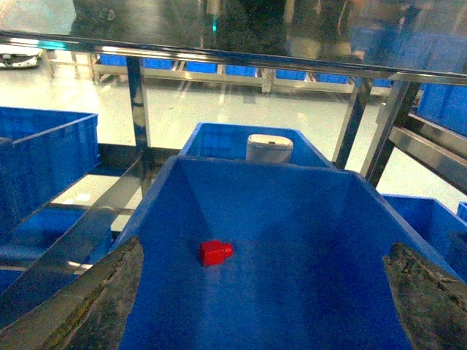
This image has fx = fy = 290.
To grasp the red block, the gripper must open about 4.4 centimetres.
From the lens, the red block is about 51.8 centimetres away.
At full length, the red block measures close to 6.2 centimetres.
